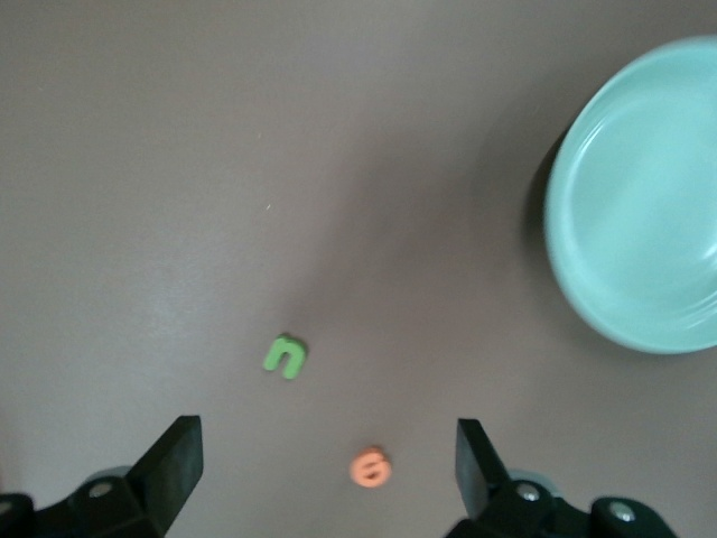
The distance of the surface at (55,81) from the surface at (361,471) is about 32.6cm.
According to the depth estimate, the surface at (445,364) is 30.8cm from the camera.
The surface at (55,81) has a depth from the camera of 26.5cm.
